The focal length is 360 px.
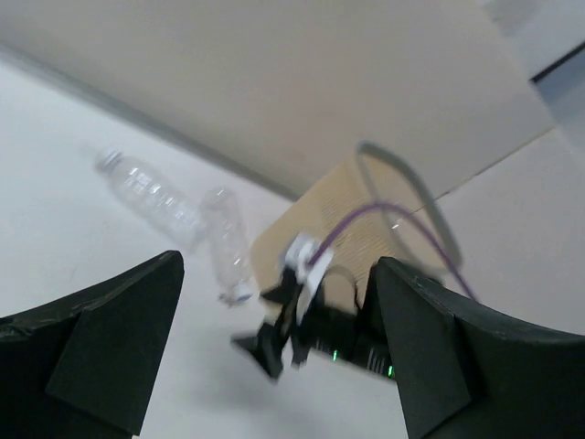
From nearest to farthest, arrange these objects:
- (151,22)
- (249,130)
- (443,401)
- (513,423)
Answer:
1. (513,423)
2. (443,401)
3. (151,22)
4. (249,130)

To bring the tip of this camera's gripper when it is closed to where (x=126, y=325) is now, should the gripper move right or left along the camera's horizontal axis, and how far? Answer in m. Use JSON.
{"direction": "left", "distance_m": 0.041}

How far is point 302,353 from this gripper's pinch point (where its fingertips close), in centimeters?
26.3

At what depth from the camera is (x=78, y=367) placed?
80 millimetres

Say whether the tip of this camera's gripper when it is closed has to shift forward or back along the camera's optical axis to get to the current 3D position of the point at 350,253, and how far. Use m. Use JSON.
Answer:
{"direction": "forward", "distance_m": 0.390}

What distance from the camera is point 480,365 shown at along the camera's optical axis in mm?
68

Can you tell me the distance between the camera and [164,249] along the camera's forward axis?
58.1 cm

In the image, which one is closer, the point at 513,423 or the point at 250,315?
the point at 513,423

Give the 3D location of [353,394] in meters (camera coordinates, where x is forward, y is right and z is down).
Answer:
(0.704, 0.120, 0.338)

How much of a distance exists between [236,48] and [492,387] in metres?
0.663

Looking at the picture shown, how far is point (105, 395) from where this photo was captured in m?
0.091

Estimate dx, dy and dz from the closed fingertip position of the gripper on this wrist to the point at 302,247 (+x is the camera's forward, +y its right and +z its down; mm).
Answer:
(202, 15, 7)

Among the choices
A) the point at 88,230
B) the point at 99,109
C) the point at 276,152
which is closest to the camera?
the point at 88,230

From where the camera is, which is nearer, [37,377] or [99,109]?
[37,377]

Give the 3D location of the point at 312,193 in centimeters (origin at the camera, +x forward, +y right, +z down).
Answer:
(61.5, 3.4, -5.0)

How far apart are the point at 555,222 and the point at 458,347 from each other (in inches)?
34.91

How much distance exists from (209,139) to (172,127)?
80 mm

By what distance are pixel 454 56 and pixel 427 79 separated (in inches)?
2.38

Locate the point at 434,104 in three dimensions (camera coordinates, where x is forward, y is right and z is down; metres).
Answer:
(0.763, 0.304, -0.252)

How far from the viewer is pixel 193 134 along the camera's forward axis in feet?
2.511

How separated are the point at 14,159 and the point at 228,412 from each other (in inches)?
18.25

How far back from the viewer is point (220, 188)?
0.751 meters

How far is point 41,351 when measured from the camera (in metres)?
0.068

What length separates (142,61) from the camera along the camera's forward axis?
2.050 feet

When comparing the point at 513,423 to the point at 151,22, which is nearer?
the point at 513,423

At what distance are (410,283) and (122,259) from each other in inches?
19.78

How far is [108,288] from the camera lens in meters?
0.102
